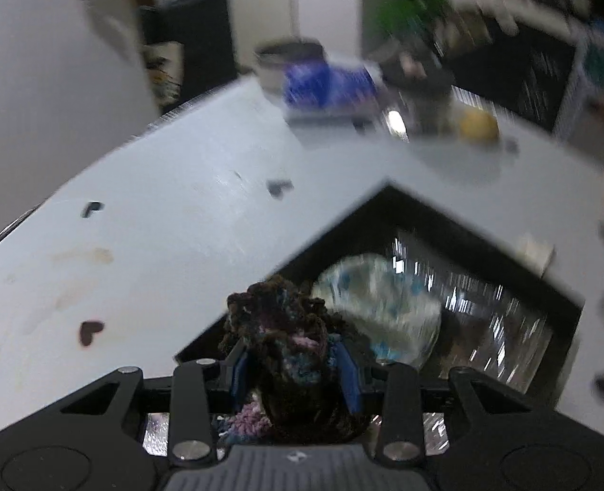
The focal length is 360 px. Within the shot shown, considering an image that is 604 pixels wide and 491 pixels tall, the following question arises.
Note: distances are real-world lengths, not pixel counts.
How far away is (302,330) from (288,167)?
0.949 ft

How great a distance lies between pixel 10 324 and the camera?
26.8 centimetres

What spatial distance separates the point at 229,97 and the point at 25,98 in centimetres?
68.0

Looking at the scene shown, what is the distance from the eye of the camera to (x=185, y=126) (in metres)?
0.473

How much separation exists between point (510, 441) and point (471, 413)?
15 mm

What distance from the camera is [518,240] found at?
1.018ft

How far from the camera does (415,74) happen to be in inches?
14.96

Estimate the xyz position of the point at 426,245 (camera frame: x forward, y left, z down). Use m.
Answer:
(0.268, -0.098, -0.001)

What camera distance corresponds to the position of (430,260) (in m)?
0.268

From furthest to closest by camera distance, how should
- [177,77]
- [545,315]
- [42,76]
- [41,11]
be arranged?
[177,77] → [42,76] → [41,11] → [545,315]

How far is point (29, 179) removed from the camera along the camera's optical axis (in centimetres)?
80.8

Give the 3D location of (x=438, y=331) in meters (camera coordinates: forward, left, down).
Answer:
(0.205, -0.085, 0.053)

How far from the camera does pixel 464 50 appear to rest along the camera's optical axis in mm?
1317

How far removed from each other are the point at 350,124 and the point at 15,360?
476 millimetres

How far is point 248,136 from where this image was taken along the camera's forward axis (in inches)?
17.37

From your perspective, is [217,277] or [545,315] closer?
[545,315]

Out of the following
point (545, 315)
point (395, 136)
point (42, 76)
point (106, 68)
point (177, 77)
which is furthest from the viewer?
point (177, 77)

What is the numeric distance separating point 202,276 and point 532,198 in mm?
368

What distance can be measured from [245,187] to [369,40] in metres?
1.606

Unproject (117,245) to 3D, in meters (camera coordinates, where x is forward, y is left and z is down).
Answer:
(0.330, 0.188, -0.002)

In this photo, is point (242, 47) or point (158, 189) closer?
point (158, 189)

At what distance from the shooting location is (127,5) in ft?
2.551

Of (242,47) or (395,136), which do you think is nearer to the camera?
(395,136)
